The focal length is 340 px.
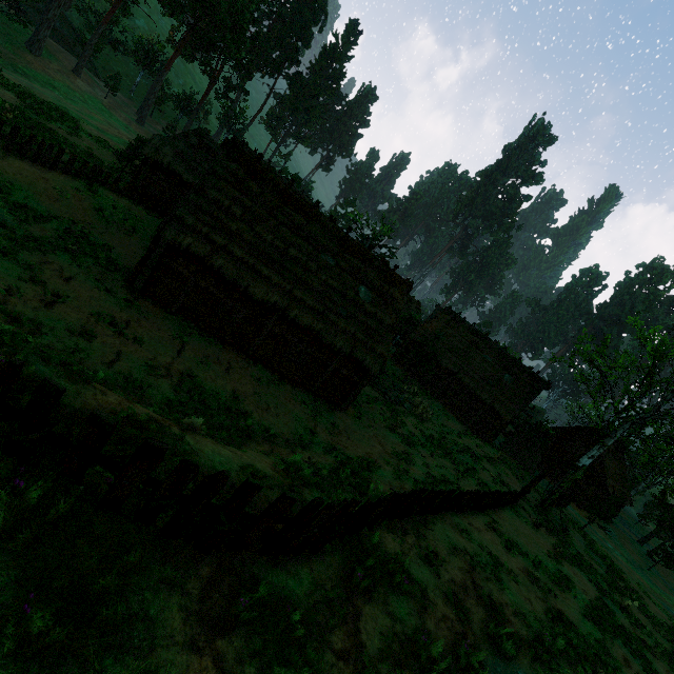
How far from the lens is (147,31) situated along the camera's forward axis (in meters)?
64.5

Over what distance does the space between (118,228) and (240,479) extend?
730 inches

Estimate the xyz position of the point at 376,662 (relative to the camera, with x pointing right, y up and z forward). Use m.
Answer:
(0.66, -5.41, 5.59)

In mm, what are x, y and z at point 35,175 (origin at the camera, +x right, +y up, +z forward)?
(-14136, 7574, 15789)

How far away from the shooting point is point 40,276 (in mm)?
11711

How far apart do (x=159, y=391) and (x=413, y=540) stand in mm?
9058

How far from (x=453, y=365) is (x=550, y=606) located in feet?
74.8

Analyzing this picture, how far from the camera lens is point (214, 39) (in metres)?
45.0

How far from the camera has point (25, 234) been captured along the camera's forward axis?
43.8 ft

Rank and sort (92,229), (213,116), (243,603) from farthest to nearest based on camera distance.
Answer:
(213,116) > (92,229) > (243,603)

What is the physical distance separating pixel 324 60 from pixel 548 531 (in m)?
78.3

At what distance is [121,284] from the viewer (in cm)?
1470

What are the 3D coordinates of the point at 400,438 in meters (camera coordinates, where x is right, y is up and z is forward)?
(3.78, -6.02, 19.97)

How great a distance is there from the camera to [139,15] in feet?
210

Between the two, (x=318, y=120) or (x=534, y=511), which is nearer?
(x=534, y=511)

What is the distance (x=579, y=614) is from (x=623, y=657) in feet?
4.76

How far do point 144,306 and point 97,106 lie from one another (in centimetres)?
3835

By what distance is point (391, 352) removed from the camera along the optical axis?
38.3m

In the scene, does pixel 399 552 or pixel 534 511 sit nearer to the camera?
pixel 399 552

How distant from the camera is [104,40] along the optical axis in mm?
43375

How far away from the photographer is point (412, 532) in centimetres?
1018

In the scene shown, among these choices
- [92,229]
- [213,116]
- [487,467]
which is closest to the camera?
[92,229]

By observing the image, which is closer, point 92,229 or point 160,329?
point 160,329
